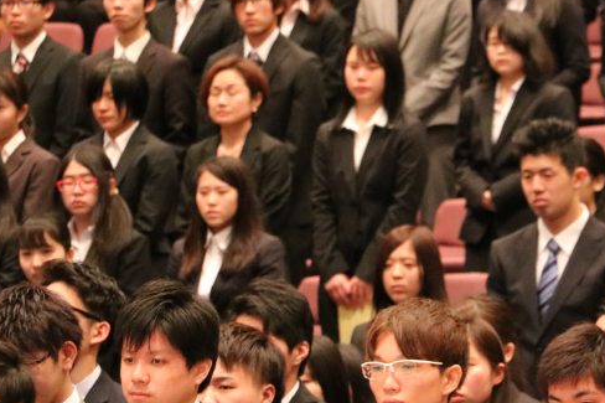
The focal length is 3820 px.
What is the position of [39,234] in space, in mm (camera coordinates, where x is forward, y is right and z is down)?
(12297, -847, 108)

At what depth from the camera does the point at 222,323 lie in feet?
32.6

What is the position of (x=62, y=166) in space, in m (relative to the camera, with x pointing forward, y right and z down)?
(13.40, -0.84, -0.12)

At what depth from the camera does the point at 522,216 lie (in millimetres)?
13343

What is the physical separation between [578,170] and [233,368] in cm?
312

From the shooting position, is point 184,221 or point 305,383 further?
point 184,221

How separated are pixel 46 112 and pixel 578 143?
12.6 ft

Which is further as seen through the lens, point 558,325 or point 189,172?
point 189,172

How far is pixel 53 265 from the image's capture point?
10.7 meters

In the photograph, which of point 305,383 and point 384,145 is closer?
point 305,383

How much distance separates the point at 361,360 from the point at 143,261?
2.52 m

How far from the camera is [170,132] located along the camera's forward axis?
14.8 m

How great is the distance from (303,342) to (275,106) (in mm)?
4459

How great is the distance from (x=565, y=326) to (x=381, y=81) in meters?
2.48

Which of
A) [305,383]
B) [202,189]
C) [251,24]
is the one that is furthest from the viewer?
[251,24]

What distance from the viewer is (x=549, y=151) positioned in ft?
37.5

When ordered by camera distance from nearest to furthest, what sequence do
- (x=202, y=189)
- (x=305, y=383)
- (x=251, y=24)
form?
(x=305, y=383) < (x=202, y=189) < (x=251, y=24)

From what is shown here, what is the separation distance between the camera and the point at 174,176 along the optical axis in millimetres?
13671

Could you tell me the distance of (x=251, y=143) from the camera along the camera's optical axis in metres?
13.5

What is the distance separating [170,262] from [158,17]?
3206mm

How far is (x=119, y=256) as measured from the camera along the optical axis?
42.2 feet

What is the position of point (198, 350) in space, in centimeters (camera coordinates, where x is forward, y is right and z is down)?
(806, -22, 31)

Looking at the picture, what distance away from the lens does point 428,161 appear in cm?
1368
